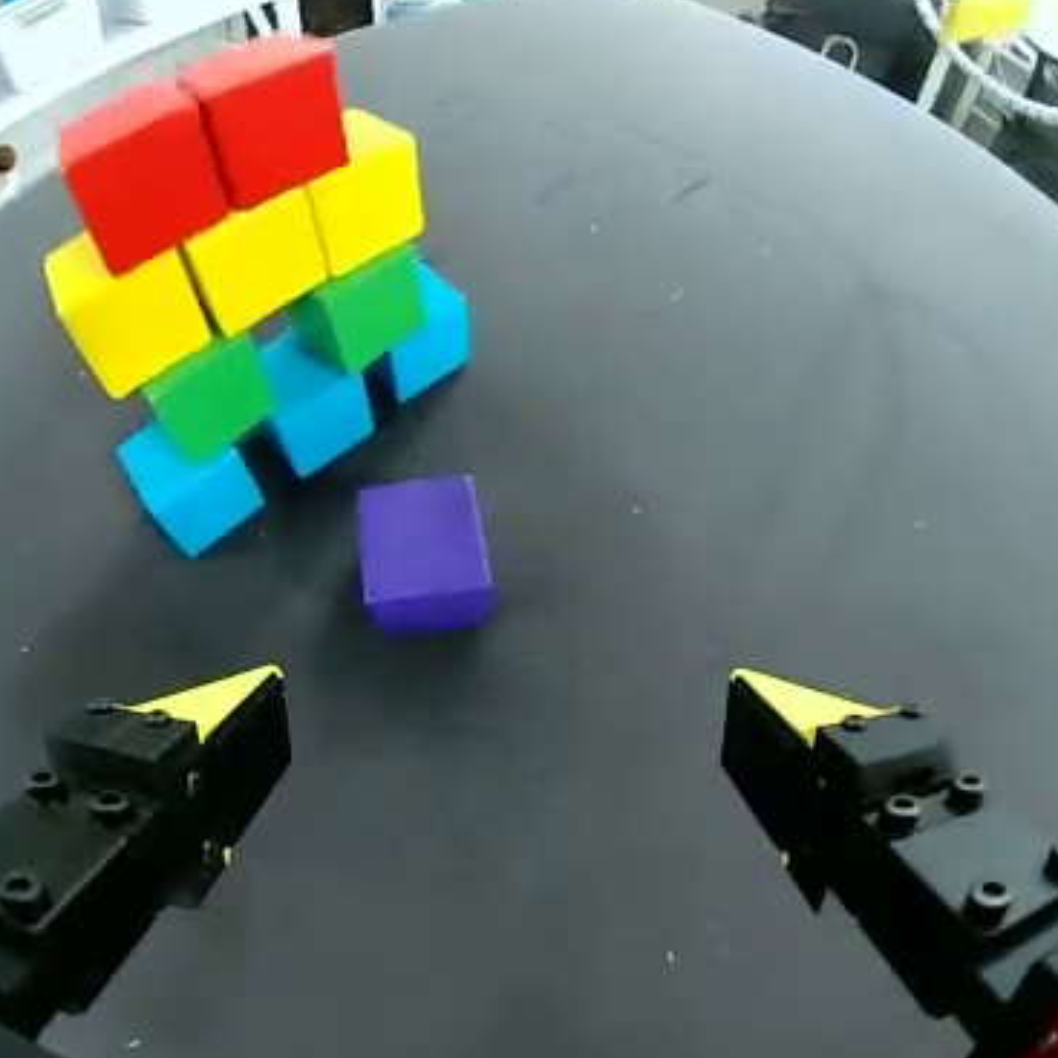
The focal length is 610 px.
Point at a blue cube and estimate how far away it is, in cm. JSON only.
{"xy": [209, 500], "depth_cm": 15.6}
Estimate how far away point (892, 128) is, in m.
0.384
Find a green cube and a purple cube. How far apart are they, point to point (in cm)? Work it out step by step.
Green cube: pixel (350, 321), depth: about 15.5 cm
Purple cube: pixel (428, 580), depth: about 13.8 cm
Gap across the image: about 6.9 cm
Depth gap = 15.5 - 13.8 = 1.7 cm
Straight-line distance = sqrt(gap across the image^2 + depth gap^2) = sqrt(6.9^2 + 1.7^2) = 7.1 cm
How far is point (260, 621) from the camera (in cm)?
15.9
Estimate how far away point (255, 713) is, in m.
0.089
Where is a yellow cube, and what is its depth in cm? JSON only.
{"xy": [134, 321], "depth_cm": 11.4}
